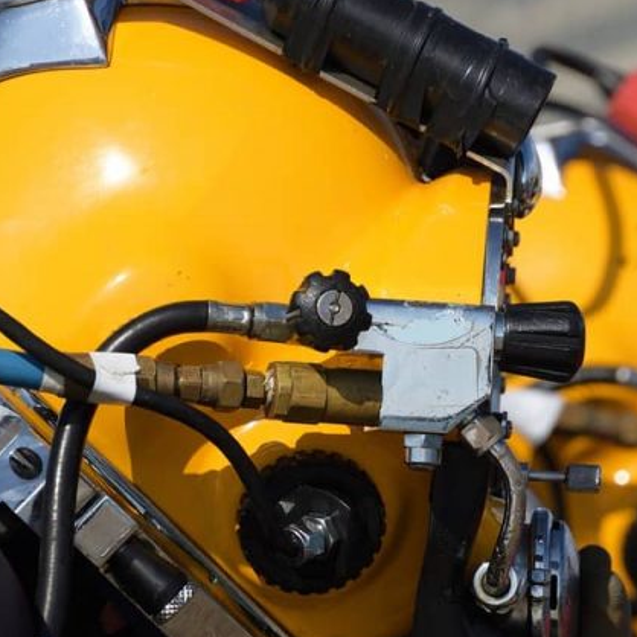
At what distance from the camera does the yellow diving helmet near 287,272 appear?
I'd say 137.4 cm.
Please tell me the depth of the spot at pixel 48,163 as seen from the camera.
135.3 cm or so.
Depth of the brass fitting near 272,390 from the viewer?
About 129.3 cm from the camera.
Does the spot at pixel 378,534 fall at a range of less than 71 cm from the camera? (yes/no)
no
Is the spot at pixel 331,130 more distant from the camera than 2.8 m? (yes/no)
no
